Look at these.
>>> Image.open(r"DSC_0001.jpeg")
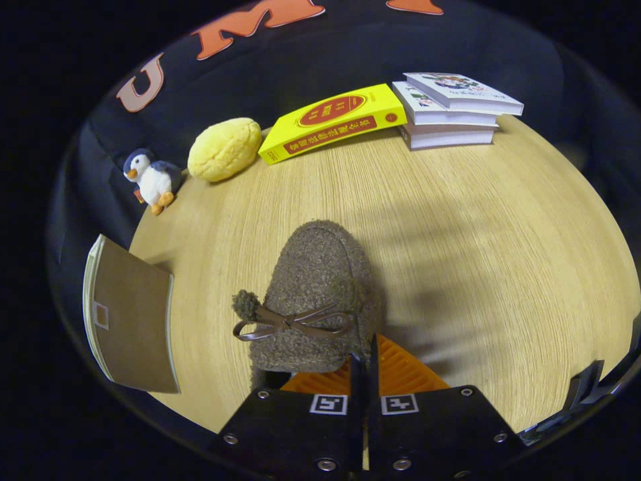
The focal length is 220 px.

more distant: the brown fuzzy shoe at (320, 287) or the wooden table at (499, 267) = the wooden table
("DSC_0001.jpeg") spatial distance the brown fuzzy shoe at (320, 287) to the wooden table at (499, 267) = 7.1 inches
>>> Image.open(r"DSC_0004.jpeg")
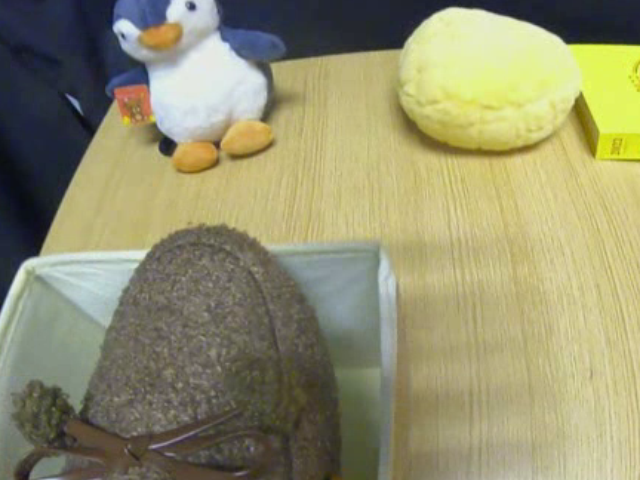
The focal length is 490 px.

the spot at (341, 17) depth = 24.2 inches
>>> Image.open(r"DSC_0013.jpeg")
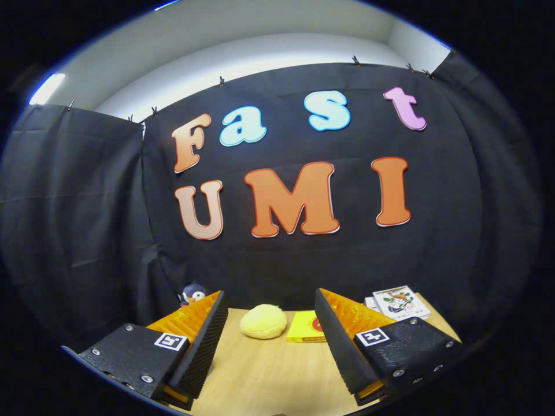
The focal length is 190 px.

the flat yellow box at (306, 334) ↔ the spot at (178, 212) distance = 36.9 inches
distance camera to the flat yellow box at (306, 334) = 18.5 inches
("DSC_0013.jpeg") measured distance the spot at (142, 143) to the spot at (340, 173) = 56.4 inches
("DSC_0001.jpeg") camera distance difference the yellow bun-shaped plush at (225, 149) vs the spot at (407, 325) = 7.0 inches
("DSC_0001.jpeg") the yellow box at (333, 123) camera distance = 11.6 inches
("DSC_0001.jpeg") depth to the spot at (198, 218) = 15.5 inches
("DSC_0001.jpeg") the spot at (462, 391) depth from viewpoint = 2.1 inches
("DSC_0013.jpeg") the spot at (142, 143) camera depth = 44.6 inches
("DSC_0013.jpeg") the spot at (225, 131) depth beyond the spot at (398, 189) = 8.7 inches
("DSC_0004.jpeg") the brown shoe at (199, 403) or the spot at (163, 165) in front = the brown shoe at (199, 403)
